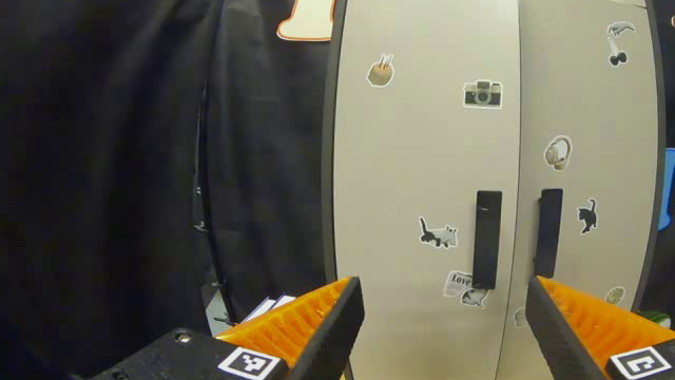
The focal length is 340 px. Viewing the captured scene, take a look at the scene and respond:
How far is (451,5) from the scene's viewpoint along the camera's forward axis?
1.257ft

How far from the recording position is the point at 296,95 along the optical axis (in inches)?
32.24

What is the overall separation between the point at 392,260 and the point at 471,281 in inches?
4.60

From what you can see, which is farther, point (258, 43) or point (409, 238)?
point (258, 43)

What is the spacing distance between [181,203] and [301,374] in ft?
2.79

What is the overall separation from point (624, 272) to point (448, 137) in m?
0.38

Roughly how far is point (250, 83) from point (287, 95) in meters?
0.11

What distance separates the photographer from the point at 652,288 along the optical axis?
697 mm

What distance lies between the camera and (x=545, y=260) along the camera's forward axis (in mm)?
390

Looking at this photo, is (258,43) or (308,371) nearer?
(308,371)

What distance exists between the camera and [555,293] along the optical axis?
115 mm

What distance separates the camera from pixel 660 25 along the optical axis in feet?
1.72

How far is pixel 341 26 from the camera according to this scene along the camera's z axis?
0.44 meters

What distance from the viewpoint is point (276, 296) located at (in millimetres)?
962

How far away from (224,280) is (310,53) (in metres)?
0.75

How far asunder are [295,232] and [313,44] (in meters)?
0.55

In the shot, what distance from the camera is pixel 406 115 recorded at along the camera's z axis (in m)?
0.43

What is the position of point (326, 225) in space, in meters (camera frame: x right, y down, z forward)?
(-0.018, 0.058, 0.490)

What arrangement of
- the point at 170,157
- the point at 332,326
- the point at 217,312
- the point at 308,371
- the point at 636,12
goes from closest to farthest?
the point at 308,371 → the point at 332,326 → the point at 636,12 → the point at 170,157 → the point at 217,312

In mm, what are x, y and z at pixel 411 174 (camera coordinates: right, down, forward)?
(98, -23, 439)

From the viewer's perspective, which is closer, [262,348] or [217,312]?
[262,348]

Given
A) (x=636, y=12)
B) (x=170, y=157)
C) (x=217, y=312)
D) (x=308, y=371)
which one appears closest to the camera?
(x=308, y=371)

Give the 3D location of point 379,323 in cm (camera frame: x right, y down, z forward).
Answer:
(4.9, 23.9, 49.5)
